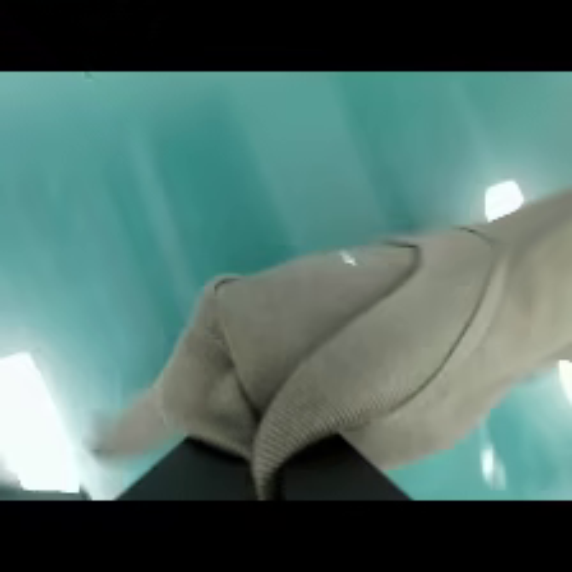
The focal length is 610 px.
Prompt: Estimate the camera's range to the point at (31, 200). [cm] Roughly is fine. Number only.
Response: 47

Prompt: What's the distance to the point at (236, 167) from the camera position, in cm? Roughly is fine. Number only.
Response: 50

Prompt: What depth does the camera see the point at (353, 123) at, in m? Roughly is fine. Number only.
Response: 0.52

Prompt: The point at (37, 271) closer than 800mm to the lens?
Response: Yes

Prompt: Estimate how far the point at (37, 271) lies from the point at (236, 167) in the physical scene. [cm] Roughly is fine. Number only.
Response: 18

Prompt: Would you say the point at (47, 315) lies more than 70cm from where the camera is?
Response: No

